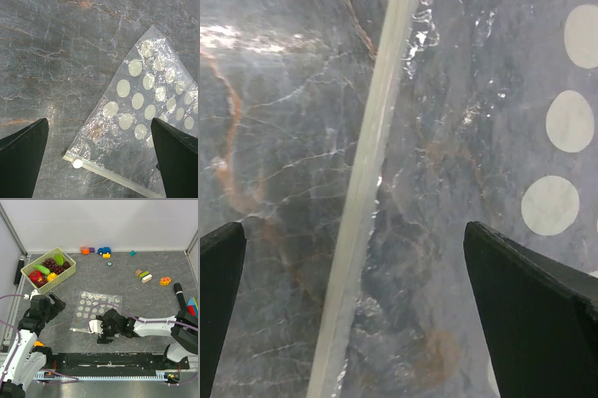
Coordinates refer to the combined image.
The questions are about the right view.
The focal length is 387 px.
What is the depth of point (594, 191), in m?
0.192
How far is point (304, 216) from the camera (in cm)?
16.6
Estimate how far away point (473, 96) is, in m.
0.174
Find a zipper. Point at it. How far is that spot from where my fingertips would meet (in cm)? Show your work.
Where the fingertips would meet: pixel (353, 228), depth ≈ 15.0 cm
Zipper: pixel (369, 175), depth ≈ 17.0 cm
Forward = object depth - fingertip depth = 17.0 - 15.0 = 2.0 cm
Right of the fingertips ≈ 0.7 cm
Down from the fingertips ≈ -2.1 cm
Distance = √(forward² + right² + down²) = √(2.0² + 0.7² + (-2.1)²) = 3.0 cm
